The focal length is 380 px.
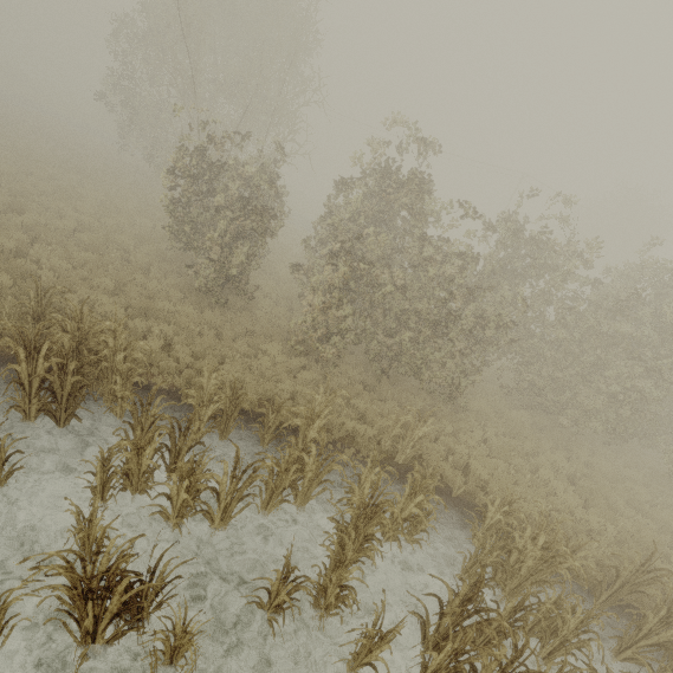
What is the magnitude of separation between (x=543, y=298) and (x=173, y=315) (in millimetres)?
12191

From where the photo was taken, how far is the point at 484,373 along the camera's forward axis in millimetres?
15427

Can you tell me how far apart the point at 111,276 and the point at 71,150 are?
1889 centimetres

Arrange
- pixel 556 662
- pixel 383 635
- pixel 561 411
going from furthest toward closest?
pixel 561 411 > pixel 556 662 > pixel 383 635

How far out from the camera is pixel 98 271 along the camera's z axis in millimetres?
10789

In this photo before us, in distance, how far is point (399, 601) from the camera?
5.96 metres

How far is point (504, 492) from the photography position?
336 inches

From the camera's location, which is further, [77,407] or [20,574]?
[77,407]

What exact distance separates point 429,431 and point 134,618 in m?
7.59

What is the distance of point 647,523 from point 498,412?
4.89 meters

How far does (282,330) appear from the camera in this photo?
12252mm

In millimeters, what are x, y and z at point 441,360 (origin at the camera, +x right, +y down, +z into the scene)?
(3033, 698, 10797)

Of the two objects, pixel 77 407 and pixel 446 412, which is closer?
pixel 77 407

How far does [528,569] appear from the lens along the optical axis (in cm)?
600

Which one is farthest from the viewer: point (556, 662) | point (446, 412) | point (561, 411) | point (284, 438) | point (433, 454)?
point (561, 411)

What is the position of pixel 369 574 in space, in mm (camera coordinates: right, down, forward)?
(561, 3989, 6193)

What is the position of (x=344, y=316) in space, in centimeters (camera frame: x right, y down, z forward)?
(24, -53, 1029)

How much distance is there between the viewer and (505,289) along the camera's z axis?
1100cm

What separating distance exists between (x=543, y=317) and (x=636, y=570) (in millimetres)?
8581

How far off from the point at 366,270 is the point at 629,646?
9.02 meters

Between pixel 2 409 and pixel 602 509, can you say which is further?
pixel 602 509

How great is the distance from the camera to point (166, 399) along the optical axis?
7.95 metres
